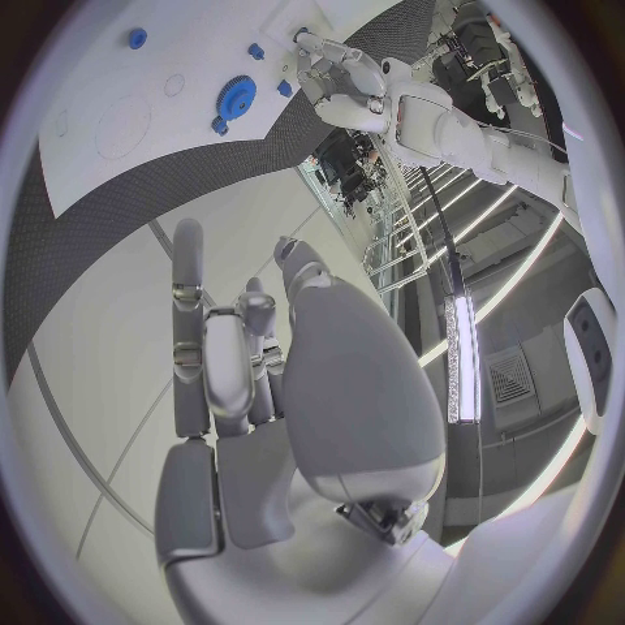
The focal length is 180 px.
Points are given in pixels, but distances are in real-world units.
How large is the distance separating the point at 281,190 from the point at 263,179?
0.168m

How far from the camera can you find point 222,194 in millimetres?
1122

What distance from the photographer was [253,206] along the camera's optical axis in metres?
1.224

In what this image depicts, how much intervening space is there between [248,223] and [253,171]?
0.835 metres

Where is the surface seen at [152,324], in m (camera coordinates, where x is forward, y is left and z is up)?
(0.868, 0.971, -0.059)

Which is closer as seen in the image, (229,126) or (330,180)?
(229,126)

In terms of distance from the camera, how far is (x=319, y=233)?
1.384 metres

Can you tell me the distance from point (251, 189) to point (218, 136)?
1.164 m

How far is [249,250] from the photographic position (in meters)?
1.218

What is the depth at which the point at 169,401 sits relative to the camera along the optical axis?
2.889ft

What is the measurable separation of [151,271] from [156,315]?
23.6cm

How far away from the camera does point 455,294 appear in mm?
523

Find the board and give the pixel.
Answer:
(117, 124)

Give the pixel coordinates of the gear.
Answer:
[235, 95]

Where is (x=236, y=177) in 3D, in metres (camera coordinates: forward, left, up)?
(0.409, 0.192, 0.299)

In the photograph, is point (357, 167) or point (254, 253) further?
point (357, 167)

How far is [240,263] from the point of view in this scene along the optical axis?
3.921 ft

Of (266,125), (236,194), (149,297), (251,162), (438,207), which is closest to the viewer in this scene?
(266,125)

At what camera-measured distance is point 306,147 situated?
56.0 cm
